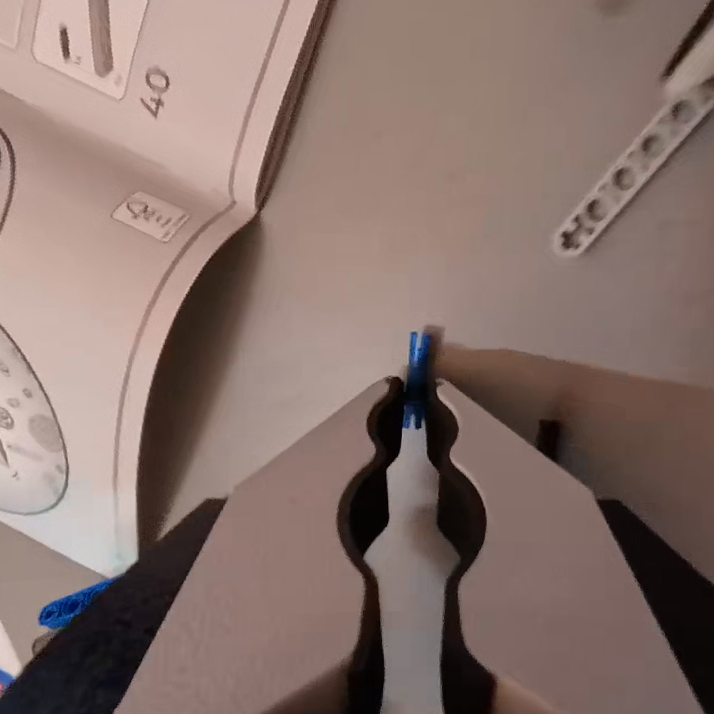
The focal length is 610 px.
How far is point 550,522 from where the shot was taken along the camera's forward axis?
0.285 feet

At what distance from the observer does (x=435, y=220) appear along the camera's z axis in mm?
153

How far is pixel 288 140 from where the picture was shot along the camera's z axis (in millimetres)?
163

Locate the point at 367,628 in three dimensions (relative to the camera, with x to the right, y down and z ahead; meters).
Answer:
(0.001, 0.034, 0.071)

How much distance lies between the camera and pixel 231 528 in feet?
0.295

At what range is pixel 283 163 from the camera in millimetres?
164

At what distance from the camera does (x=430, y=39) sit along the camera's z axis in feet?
0.493

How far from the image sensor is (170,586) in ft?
0.262

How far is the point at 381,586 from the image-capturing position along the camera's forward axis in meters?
0.165

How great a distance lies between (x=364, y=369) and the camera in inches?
6.35
